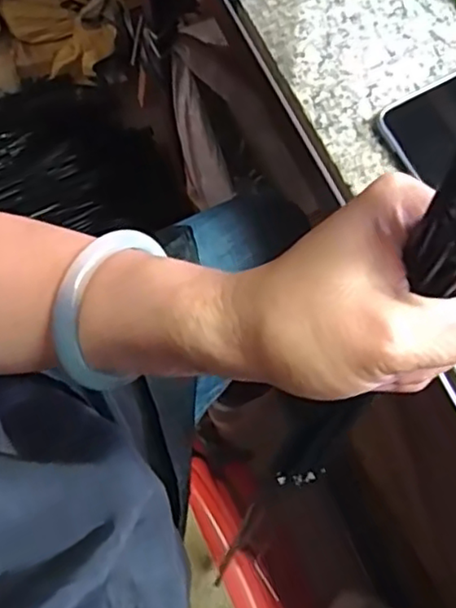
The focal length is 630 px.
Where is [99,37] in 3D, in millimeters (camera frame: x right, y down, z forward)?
(-250, -517, 1166)

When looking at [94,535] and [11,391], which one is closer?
[94,535]

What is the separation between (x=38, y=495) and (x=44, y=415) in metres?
0.15

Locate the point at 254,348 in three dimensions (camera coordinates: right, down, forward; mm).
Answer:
(9, 14, 210)

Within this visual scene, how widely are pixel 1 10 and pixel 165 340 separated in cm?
115.3

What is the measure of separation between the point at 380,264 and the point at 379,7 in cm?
28.6

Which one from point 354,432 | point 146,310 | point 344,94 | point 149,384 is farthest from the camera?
point 354,432

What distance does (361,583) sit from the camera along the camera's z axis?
924mm

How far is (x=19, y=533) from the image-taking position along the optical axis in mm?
260

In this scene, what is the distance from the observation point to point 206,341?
0.731ft

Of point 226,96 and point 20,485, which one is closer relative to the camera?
point 20,485

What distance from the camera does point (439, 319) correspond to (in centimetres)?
18.7

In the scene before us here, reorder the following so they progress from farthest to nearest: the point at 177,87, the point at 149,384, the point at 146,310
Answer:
1. the point at 177,87
2. the point at 149,384
3. the point at 146,310

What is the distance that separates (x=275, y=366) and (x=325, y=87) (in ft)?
0.79

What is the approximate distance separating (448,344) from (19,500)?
18.6 centimetres

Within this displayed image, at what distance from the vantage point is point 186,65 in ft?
2.60

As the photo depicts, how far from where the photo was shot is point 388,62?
389 mm

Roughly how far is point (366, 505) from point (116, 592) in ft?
2.27

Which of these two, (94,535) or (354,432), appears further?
(354,432)

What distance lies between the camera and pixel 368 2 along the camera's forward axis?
406 mm

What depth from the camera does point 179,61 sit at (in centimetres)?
78.4

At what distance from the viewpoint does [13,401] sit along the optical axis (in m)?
0.42

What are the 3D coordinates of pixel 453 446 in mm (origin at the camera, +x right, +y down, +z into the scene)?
(322, 199, 919)
